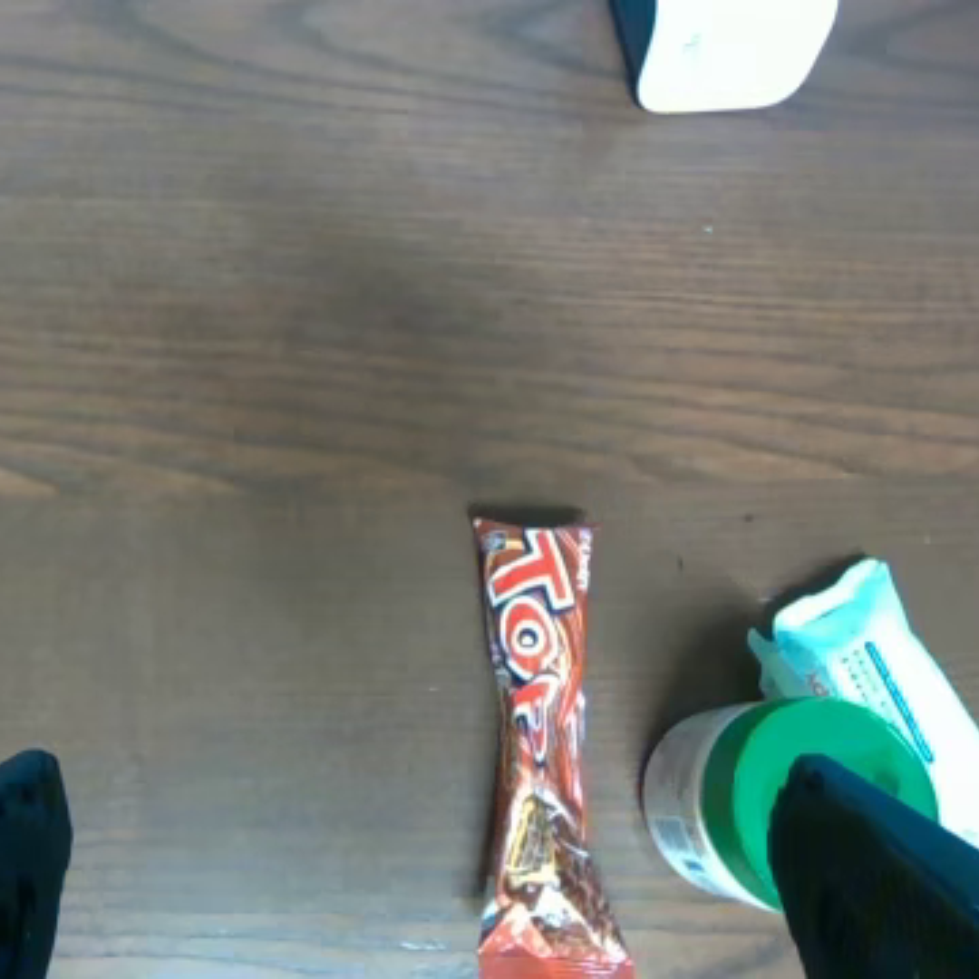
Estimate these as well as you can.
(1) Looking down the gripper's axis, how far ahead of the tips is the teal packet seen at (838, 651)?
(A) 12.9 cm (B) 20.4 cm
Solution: B
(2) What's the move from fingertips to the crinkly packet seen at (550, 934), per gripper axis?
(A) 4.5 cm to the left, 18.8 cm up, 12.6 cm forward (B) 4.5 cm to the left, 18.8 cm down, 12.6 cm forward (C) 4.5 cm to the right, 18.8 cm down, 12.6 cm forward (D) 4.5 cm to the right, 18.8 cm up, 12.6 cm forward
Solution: C
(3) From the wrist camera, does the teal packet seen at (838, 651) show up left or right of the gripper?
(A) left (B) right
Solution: B
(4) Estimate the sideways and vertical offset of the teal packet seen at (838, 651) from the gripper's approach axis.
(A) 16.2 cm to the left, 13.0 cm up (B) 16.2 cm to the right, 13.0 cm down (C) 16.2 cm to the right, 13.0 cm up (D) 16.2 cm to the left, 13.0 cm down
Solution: B
